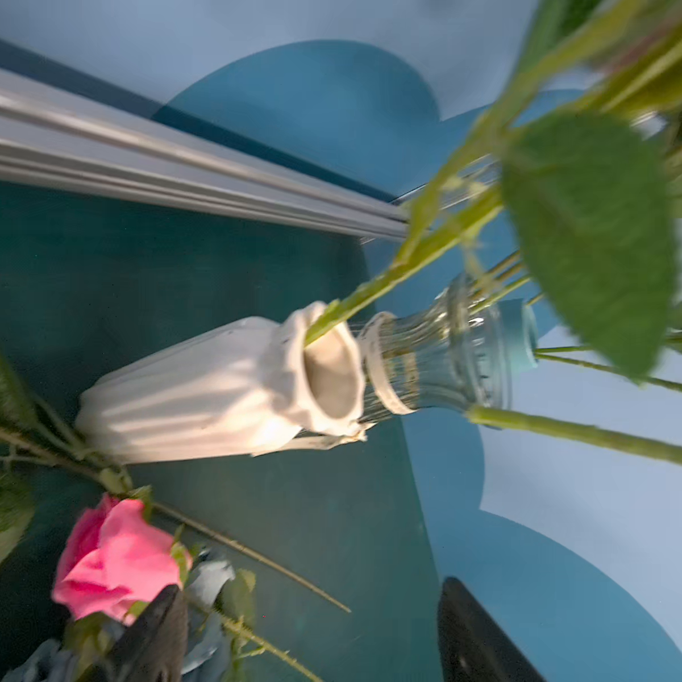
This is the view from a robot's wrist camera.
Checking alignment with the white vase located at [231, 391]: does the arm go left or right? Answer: left
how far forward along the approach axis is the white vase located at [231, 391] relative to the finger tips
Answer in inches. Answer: roughly 3.1 inches
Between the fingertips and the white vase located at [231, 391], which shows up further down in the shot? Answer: the fingertips
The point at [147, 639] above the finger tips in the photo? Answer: no
